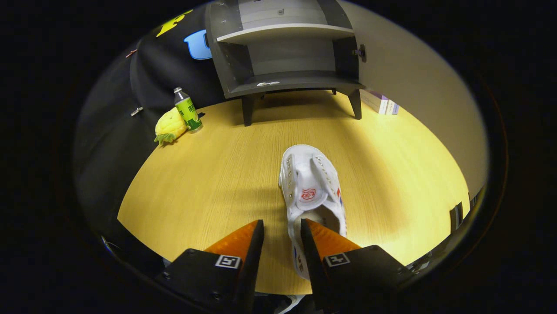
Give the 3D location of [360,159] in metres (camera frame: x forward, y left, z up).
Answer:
(0.249, -0.154, 0.007)

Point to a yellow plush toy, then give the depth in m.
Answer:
(169, 126), 0.366 m

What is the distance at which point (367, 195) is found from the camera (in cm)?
19.6

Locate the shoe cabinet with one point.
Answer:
(287,52)

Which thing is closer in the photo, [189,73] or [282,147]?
[282,147]

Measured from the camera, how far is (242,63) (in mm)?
338

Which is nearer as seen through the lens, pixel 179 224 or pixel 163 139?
pixel 179 224

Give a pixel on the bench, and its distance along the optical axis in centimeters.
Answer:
(209, 174), 27.6 centimeters

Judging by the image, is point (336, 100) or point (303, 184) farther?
point (336, 100)

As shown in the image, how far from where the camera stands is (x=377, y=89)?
0.636 feet

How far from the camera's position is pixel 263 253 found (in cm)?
15.7

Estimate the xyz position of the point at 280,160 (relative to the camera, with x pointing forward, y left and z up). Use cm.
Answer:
(27.5, 0.3, 0.4)

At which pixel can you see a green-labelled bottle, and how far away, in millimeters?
(187, 110), 353 millimeters

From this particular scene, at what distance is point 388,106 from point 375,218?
0.415 meters

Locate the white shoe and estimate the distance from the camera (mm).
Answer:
(311, 187), 160 mm

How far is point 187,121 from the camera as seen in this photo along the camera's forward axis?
0.379 meters

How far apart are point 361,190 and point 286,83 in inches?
11.48

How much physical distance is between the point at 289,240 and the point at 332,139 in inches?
9.69

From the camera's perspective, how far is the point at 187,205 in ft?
0.738

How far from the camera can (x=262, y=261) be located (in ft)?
0.485

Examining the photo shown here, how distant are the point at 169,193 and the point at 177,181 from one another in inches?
1.59

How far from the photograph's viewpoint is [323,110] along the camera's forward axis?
0.398 m
